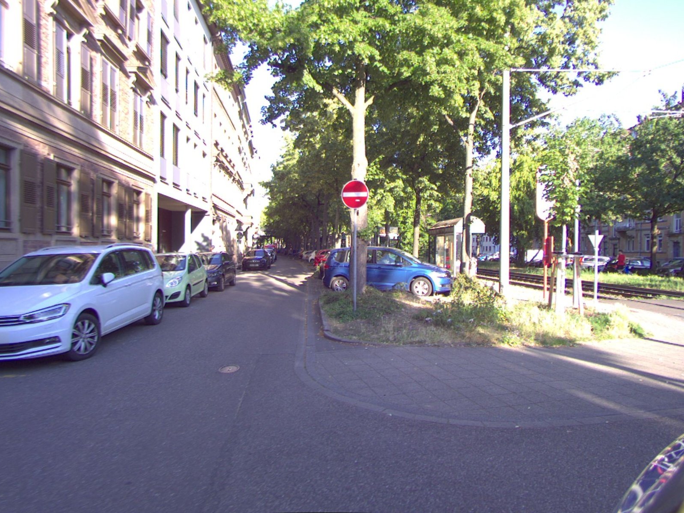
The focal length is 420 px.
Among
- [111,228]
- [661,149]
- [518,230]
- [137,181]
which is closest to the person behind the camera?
[111,228]

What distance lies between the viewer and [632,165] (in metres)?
29.7

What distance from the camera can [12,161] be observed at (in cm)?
1008

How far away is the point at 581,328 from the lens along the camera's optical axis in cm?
810

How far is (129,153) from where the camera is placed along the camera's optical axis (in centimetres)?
1671

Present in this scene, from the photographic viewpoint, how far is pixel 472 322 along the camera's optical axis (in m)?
7.71

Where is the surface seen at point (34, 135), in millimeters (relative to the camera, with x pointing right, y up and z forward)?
(-8032, 3046, 10721)

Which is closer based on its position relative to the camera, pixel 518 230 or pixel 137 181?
pixel 137 181

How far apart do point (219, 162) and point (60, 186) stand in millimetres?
22927

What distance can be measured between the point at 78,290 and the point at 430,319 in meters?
6.08

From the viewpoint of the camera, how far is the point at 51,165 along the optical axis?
37.3 ft

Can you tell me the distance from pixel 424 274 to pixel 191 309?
721 cm

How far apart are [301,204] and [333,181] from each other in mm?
17371

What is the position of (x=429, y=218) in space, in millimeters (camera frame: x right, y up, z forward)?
(12552, 5352, 61838)

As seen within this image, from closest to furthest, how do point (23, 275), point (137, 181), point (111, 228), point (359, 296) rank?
point (23, 275) → point (359, 296) → point (111, 228) → point (137, 181)

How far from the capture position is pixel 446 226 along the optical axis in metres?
20.2

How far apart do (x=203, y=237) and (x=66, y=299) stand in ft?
83.9

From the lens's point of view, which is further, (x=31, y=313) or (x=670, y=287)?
(x=670, y=287)

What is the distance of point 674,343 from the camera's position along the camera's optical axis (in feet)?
24.6

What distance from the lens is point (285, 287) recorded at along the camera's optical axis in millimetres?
17095

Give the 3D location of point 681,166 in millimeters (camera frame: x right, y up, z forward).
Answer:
(21412, 5505, 27766)

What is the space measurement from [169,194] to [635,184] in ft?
108

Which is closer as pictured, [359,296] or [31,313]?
[31,313]
